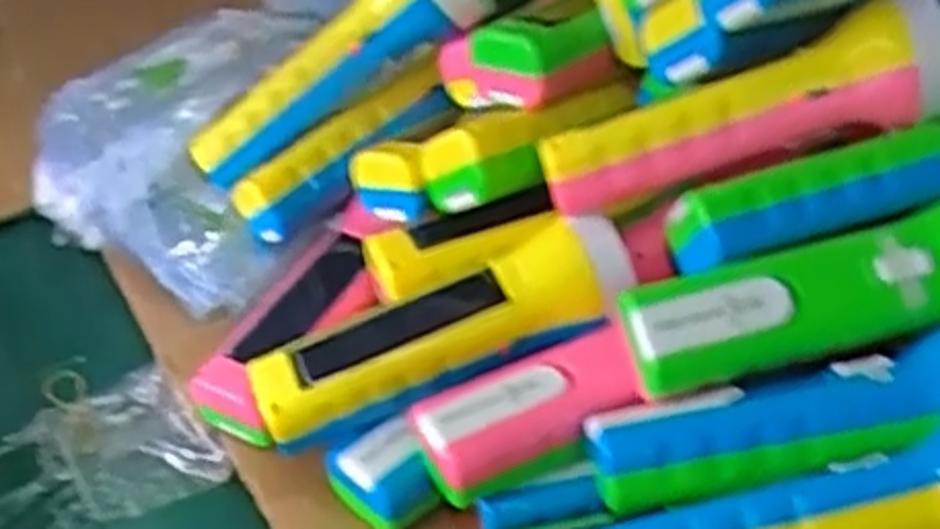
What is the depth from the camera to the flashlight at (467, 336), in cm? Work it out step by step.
Opposite edges: (261, 417), (624, 248)
Real span parallel to the image plane: about 16.8 cm
Span in pixels = sqrt((624 - 261)^2 + (417 - 248)^2) = 400 px
Focal length: about 1180 px
Distance from the camera = focal length * real span / span in pixels = 1180 * 16.8 / 400 = 49.6 cm
